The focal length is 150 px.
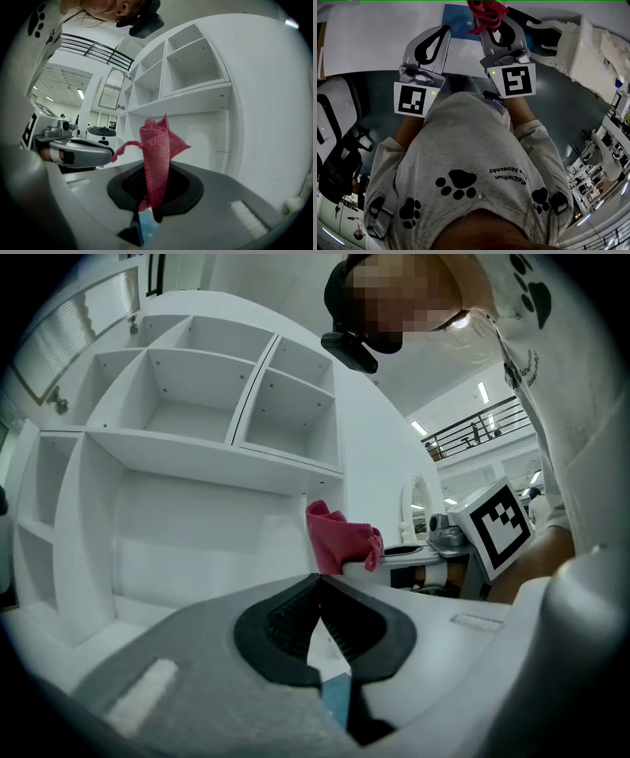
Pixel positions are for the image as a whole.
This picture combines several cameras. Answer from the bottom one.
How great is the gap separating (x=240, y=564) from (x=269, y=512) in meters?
0.201

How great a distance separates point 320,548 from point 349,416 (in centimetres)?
93.9

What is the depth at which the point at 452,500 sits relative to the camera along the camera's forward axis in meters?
4.128

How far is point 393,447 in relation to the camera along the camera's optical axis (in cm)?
105.5

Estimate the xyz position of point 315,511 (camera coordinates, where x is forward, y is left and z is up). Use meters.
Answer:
(0.181, 0.001, -0.009)

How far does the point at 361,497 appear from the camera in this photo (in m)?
0.748

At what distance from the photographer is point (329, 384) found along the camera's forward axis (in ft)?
1.711

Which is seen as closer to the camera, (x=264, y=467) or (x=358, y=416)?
(x=264, y=467)

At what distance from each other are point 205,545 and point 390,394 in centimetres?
529.1

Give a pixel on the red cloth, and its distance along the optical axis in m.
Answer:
[338, 538], 0.152 m

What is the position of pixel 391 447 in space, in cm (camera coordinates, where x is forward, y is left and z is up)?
(103.6, -58.4, 44.0)

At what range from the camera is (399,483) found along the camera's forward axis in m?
0.983

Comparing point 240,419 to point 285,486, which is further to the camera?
point 285,486

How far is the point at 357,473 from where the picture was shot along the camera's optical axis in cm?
76.5

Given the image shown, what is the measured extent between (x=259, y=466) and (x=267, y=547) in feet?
0.621

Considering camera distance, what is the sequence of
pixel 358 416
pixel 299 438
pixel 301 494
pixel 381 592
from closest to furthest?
pixel 381 592
pixel 301 494
pixel 299 438
pixel 358 416

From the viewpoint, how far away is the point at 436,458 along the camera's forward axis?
313.9 cm

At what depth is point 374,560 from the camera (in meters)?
0.133
